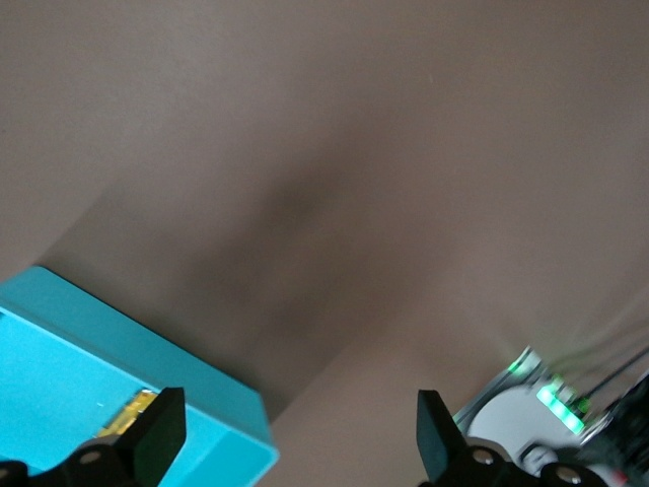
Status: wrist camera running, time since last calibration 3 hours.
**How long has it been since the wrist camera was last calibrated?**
3 hours

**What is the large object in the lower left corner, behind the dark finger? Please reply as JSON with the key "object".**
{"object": "turquoise open box or bin"}

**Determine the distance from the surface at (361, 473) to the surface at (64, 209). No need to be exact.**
Estimated: 21 inches.

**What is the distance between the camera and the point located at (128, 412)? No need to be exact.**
Roughly 18 inches.

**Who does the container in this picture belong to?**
I can't tell who owns it from a photo.

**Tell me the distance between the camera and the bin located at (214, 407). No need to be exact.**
15 inches, roughly.

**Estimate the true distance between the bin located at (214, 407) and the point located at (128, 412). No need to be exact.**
Approximately 6 inches.

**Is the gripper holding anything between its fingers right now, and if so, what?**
Nothing between its fingers

